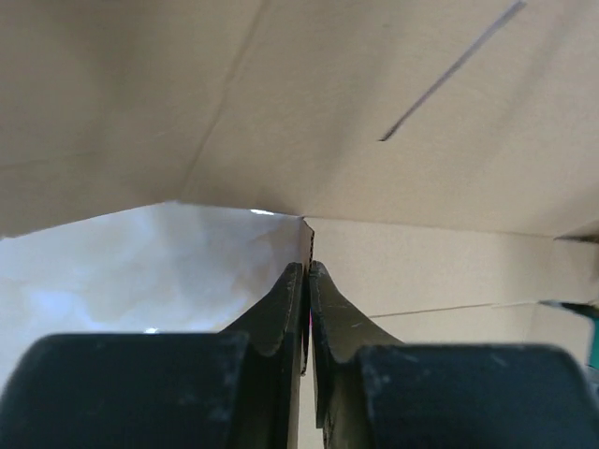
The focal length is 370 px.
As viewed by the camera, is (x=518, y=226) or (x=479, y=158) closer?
(x=479, y=158)

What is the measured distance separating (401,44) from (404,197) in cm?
9.6

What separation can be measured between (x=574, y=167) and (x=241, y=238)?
19.8cm

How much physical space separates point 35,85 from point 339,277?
155 millimetres

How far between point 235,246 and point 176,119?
2.61 inches

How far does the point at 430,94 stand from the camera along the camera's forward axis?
13.9 cm

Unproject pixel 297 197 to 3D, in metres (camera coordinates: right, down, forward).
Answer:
(-0.003, -0.013, 0.176)

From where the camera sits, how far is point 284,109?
0.429 feet

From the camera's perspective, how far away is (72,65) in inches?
3.96

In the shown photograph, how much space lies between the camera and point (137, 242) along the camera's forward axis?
5.79 inches

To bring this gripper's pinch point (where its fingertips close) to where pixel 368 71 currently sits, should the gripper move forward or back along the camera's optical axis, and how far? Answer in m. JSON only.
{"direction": "back", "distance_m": 0.025}

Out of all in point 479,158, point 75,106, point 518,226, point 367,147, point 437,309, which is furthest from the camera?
point 518,226

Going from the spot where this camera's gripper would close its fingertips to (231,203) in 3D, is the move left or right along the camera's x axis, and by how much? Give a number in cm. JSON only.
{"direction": "left", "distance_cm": 3.4}

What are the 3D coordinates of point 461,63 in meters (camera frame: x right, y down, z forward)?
(0.056, -0.058, 0.129)

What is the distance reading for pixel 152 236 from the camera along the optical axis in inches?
5.89

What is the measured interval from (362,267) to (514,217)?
0.421 feet

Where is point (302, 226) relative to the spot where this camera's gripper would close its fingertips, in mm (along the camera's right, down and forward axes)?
(-2, -18, 39)

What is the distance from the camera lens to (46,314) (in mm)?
134

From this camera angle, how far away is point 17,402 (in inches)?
1.22

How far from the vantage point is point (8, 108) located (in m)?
0.106

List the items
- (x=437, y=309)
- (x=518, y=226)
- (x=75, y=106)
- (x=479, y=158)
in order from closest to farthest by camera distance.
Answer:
(x=75, y=106) < (x=479, y=158) < (x=437, y=309) < (x=518, y=226)

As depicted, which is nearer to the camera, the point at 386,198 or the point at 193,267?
the point at 193,267

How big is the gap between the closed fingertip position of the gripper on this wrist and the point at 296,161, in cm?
4.7

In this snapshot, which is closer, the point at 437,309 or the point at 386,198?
the point at 386,198

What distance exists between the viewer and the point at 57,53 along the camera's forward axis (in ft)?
0.320

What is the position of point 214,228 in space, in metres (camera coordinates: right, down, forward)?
(-0.040, 0.002, 0.163)

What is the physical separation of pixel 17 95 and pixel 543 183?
0.848ft
